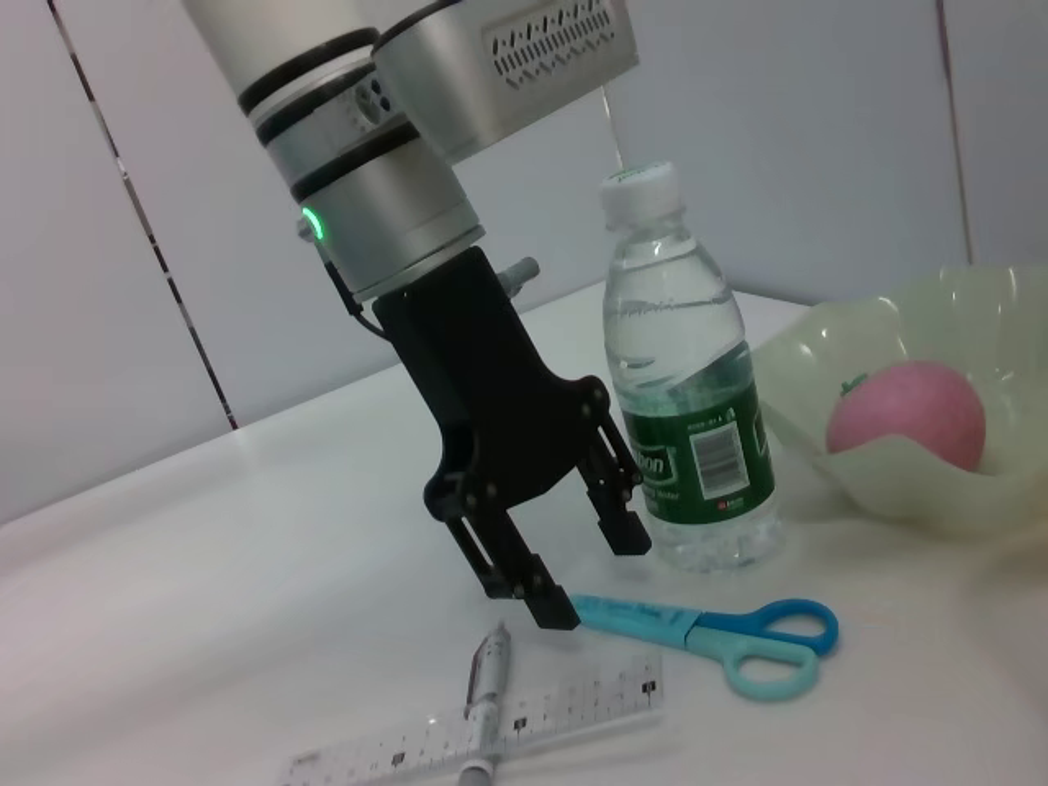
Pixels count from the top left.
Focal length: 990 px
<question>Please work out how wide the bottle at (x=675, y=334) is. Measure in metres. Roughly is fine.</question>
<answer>0.06 metres</answer>
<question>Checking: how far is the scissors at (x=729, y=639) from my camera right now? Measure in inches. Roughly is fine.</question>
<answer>15 inches</answer>
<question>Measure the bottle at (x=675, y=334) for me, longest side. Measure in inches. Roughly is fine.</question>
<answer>7 inches</answer>
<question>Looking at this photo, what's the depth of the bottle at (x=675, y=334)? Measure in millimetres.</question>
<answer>393 millimetres</answer>
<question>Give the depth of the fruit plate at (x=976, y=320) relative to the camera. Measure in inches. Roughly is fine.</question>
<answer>21 inches</answer>
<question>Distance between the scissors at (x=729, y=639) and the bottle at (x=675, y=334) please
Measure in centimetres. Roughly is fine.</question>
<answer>12 centimetres</answer>
